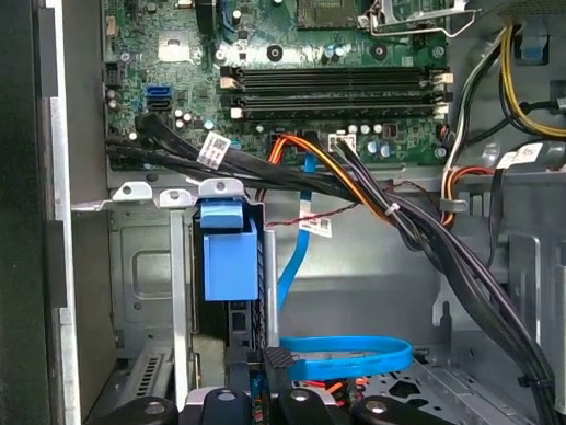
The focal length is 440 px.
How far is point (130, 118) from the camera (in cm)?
30.2
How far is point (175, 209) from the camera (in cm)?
17.1
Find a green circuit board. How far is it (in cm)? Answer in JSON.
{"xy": [156, 43], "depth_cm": 30.3}
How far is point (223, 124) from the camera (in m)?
0.307
